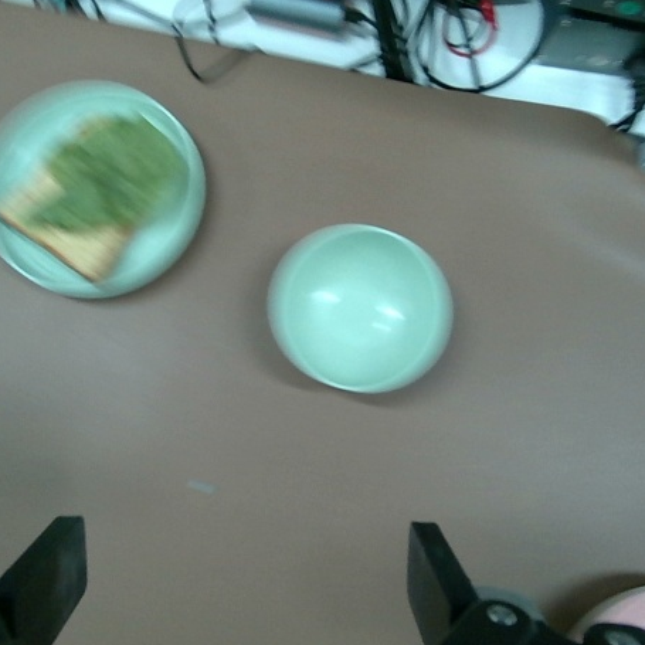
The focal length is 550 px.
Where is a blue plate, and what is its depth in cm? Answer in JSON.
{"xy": [48, 118], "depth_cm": 51.5}
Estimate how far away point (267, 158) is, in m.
0.512
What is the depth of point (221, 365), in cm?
48.4
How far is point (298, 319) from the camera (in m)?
0.460
